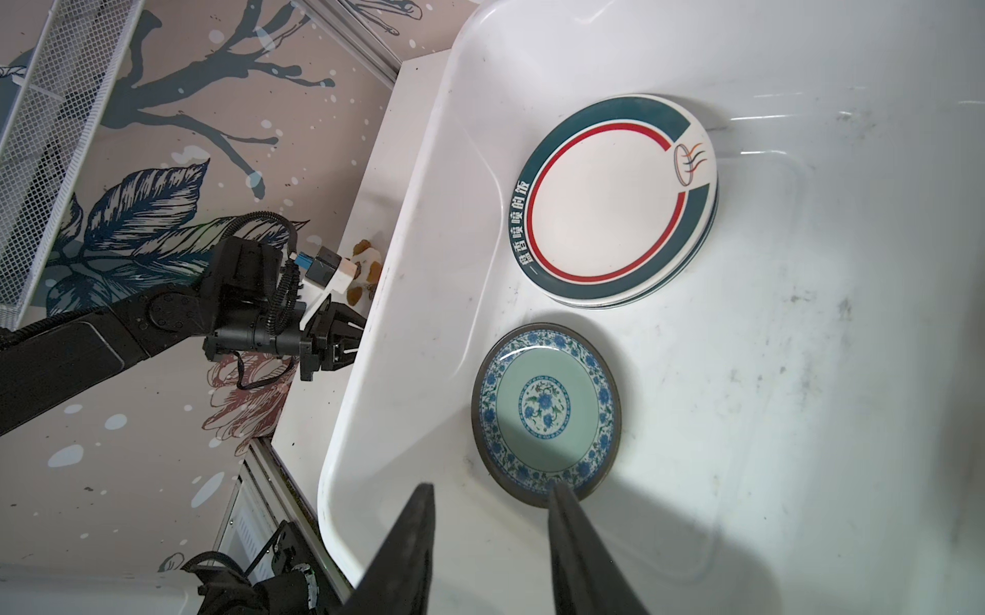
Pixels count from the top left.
In the left-right direction, the teal floral plate at (542,410) is displaced from the claw by 5.2 cm to the right.
The forward distance from the fingertips along the gripper's axis to the teal floral plate at (542,410) is 18.9 cm.
